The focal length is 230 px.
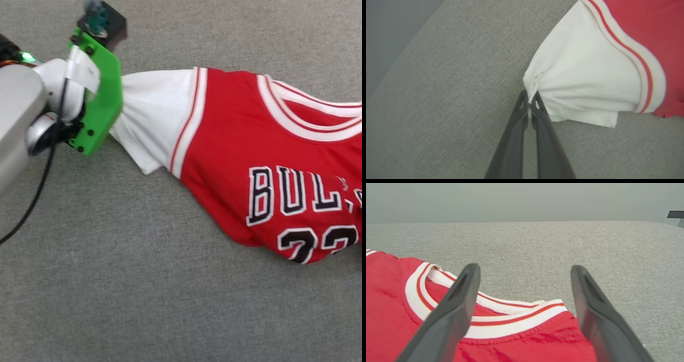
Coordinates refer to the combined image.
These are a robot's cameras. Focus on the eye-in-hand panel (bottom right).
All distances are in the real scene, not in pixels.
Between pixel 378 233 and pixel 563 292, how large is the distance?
12.04 inches

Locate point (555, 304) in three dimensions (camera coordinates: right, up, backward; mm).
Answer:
(31, -31, -232)

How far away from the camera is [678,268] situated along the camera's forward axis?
29.2cm

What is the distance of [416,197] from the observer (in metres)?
0.564

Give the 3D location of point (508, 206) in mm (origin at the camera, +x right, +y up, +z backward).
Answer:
(-42, 169, -571)

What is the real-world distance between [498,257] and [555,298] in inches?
3.86

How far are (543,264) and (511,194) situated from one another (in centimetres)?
32.3

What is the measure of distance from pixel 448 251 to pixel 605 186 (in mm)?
409

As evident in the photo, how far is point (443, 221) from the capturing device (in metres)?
0.607

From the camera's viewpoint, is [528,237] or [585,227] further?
[585,227]

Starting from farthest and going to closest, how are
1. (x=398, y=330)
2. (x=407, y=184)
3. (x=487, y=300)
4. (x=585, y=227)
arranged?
(x=407, y=184) > (x=585, y=227) > (x=487, y=300) > (x=398, y=330)

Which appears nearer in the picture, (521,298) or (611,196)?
(521,298)

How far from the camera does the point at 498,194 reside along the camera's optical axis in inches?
21.64

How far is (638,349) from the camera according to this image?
69 mm

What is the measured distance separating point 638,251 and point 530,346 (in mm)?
213

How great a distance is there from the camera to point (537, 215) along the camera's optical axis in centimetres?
58.2

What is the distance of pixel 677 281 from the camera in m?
0.273

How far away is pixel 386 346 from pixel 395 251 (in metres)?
0.159

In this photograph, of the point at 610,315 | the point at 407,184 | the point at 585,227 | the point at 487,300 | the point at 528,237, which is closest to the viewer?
the point at 610,315

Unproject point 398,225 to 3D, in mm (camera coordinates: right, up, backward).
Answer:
(-222, 82, -382)

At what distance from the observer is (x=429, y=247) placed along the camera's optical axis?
315 mm

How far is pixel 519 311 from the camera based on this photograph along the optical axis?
0.225 metres

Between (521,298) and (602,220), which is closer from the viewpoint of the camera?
(521,298)
